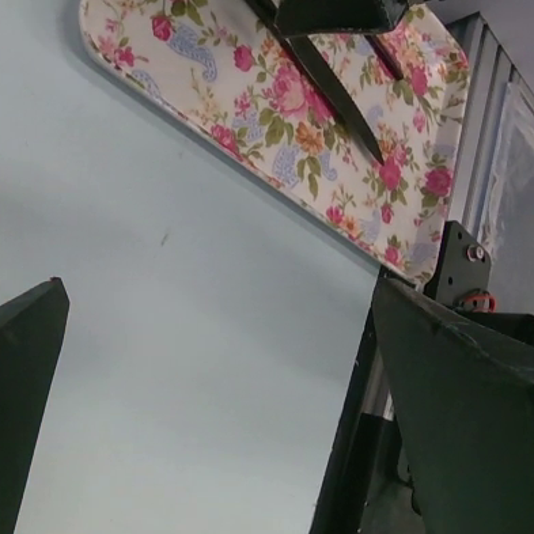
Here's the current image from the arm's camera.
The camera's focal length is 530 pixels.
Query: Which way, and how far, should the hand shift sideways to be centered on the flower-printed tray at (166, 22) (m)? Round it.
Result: Measured sideways from the fingers, the position of the flower-printed tray is 0.03m left.
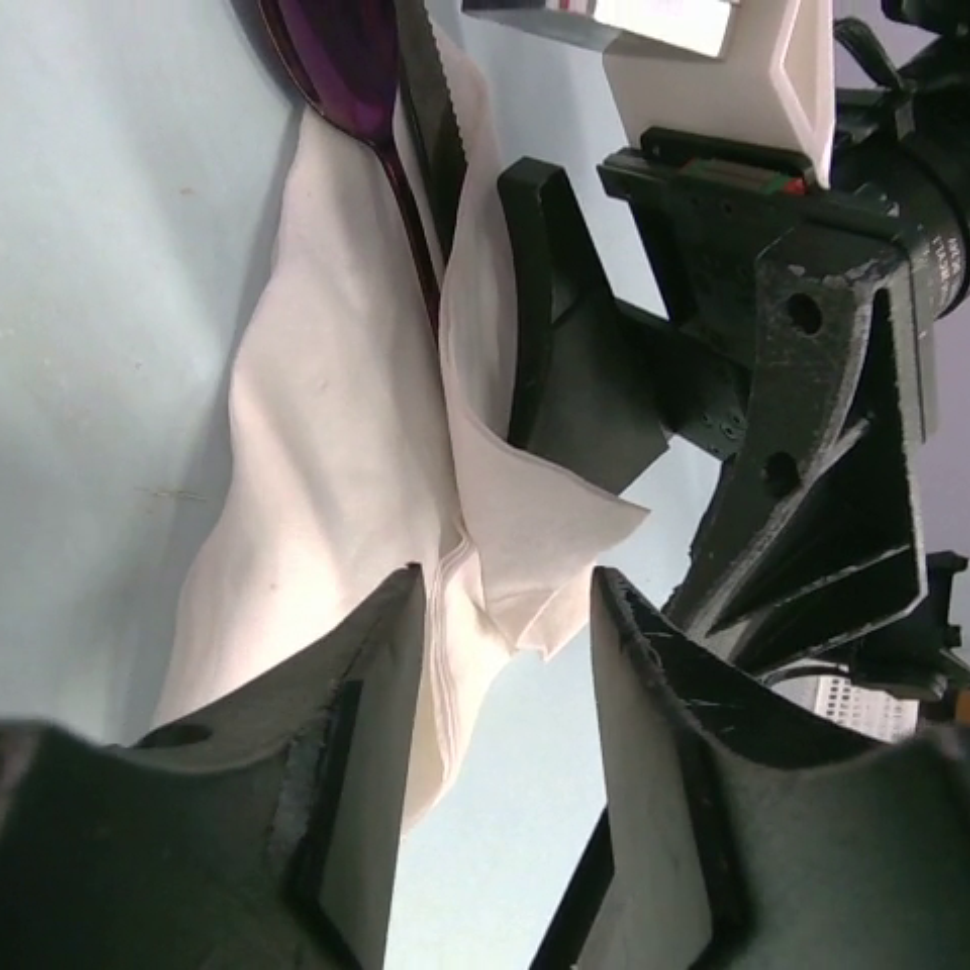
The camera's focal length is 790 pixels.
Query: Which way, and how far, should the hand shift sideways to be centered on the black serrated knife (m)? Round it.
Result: Measured sideways from the fingers, the position of the black serrated knife is 0.02m left.
